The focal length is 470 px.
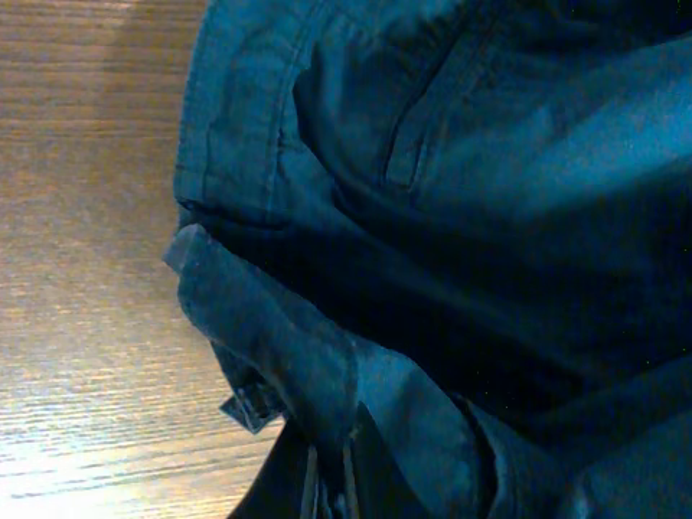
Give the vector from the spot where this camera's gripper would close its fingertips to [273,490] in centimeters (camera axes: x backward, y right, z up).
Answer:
(3.4, -0.7, 0.3)

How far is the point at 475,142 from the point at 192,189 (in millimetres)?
128

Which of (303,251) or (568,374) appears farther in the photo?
(568,374)

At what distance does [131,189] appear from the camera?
7.98 inches

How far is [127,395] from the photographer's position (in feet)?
0.71

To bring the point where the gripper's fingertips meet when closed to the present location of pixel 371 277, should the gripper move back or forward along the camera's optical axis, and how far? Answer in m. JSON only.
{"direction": "forward", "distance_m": 0.124}

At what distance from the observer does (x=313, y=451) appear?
73mm

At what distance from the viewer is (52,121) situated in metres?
0.19

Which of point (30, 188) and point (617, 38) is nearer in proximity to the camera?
point (30, 188)

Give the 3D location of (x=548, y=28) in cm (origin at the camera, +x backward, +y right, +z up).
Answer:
(-21.6, 9.3, 10.7)

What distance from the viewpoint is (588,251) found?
230 millimetres

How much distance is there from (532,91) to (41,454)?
0.931 ft

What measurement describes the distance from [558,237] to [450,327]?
68 millimetres

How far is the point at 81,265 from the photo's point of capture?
204mm

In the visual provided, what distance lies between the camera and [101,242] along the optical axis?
0.669 feet

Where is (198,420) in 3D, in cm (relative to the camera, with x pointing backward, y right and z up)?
(-22.6, -7.2, -7.8)

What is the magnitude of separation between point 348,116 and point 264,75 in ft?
0.13

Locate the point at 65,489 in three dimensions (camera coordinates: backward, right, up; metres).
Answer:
(-0.219, -0.134, -0.110)

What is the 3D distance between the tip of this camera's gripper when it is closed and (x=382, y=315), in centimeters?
12.8

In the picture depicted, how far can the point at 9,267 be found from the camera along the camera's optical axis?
198 mm

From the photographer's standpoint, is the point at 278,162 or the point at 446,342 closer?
the point at 278,162

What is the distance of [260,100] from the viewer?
7.78 inches

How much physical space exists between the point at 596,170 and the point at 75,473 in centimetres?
28.4

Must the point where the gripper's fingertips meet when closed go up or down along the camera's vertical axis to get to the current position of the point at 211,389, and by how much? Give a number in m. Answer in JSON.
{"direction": "down", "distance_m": 0.029}

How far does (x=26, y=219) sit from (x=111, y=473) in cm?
12.5
